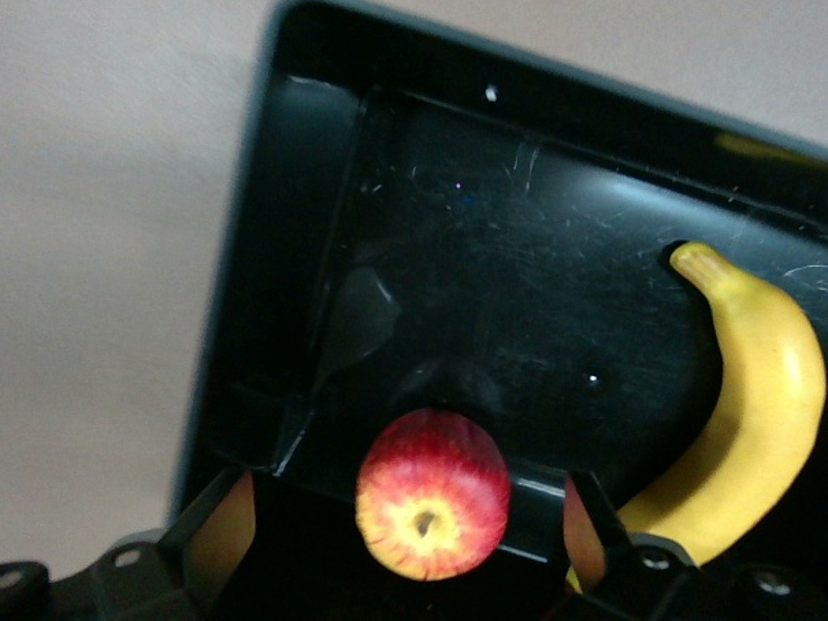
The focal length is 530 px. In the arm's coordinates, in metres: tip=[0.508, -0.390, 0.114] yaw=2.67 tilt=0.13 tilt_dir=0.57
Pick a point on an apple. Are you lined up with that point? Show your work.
Apple: pixel (433, 484)
Where the gripper would land: (437, 373)
Error right in the picture: about 0.002 m
Error up in the picture: about -0.026 m
Picture right, in the arm's axes = (cos(yaw), sin(yaw)) = (cos(2.67), sin(2.67)) = (-0.891, 0.454)
Picture up, in the arm's axes = (-sin(yaw), cos(yaw)) = (-0.454, -0.891)
Move = error right * picture right + error up * picture up = 0.002 * (-0.891, 0.454) + (-0.026) * (-0.454, -0.891) = (0.010, 0.024) m
New position = tip + move = (0.508, -0.390) + (0.010, 0.024) = (0.518, -0.366) m
Distance to move = sqrt(0.010^2 + 0.024^2) = 0.026 m
Lined up (within 0.02 m)? 0.026 >= 0.02, so no
